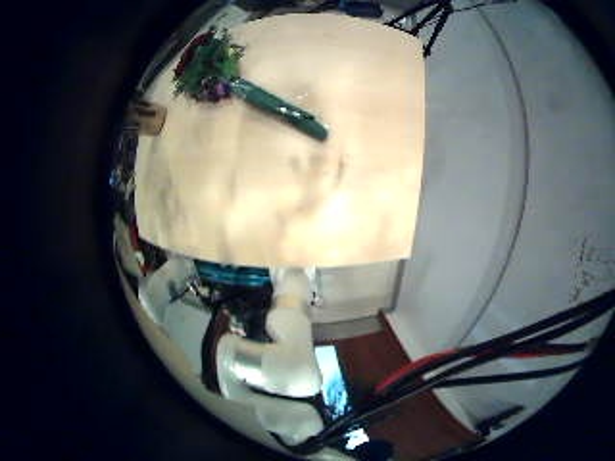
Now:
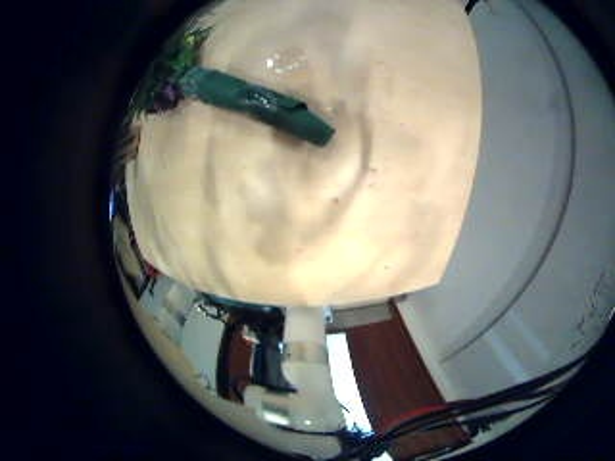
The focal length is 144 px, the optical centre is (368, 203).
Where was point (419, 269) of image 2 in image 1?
[389, 238]
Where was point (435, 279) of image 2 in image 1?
[405, 252]
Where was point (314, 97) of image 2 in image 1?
[318, 110]
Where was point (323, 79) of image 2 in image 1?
[323, 105]
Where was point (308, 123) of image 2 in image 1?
[315, 128]
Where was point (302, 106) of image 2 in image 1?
[312, 118]
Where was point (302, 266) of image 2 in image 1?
[299, 223]
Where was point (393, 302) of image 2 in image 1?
[382, 314]
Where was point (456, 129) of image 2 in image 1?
[405, 133]
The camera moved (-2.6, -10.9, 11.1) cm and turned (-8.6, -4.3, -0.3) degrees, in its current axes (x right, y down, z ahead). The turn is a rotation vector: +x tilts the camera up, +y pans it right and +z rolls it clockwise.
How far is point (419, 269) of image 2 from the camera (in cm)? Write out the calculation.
Same point in image 1: (389, 238)
Lens distortion: too large to triangulate
Estimated depth: about 29.8 cm
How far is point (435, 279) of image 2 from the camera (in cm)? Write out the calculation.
Same point in image 1: (405, 252)
Lens distortion: too large to triangulate
Estimated depth: about 33.3 cm
